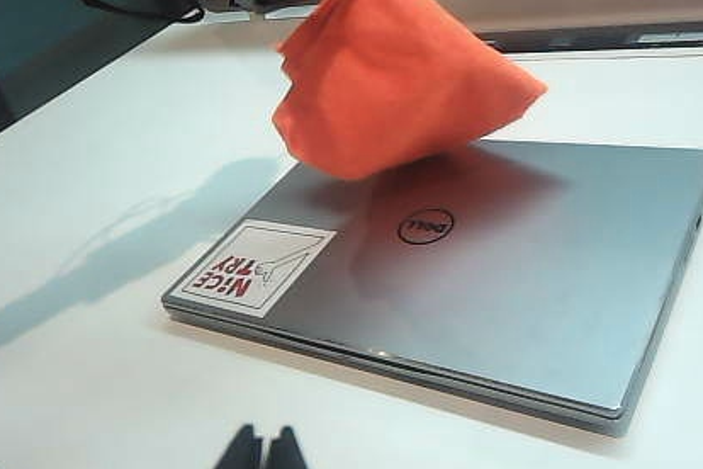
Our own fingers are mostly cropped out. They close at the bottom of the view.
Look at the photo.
Give the horizontal offset in the image from the fingertips to the laptop at pixel column 534, row 264.
A: 119 millimeters to the right
B: 119 millimeters to the left
Answer: A
